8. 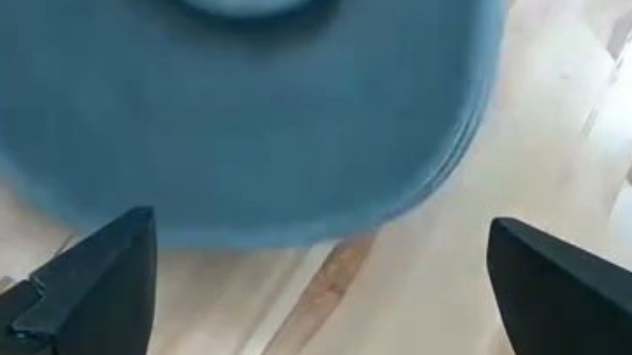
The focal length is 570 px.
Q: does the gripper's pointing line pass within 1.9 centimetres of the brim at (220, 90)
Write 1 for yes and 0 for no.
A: 0
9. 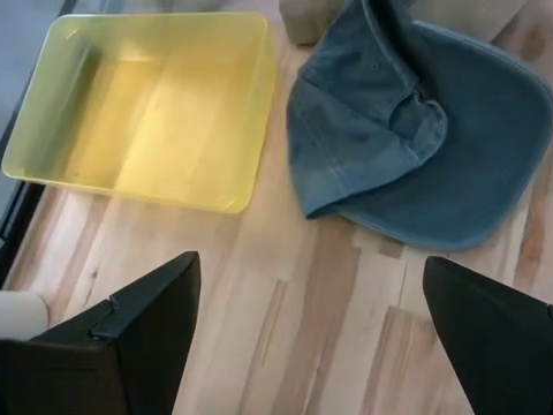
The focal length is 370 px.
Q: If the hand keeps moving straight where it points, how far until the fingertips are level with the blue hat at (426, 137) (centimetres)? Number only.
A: 23
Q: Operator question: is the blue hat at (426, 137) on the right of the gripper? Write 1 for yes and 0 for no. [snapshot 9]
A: 1
